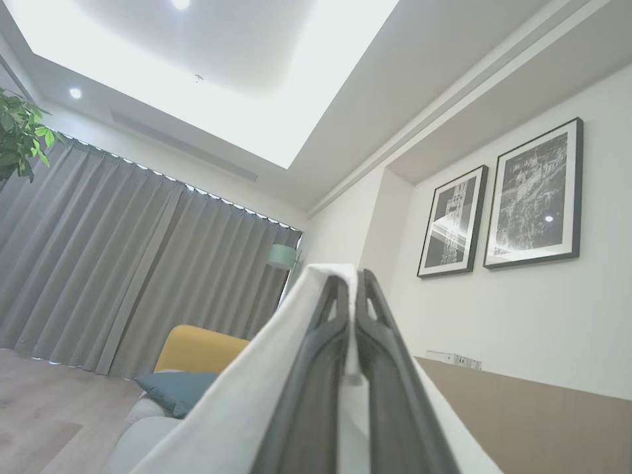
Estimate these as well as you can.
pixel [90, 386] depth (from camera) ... 2.66 meters
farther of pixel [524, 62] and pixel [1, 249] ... pixel [1, 249]
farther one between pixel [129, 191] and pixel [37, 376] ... pixel [129, 191]
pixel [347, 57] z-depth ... 1.97 meters
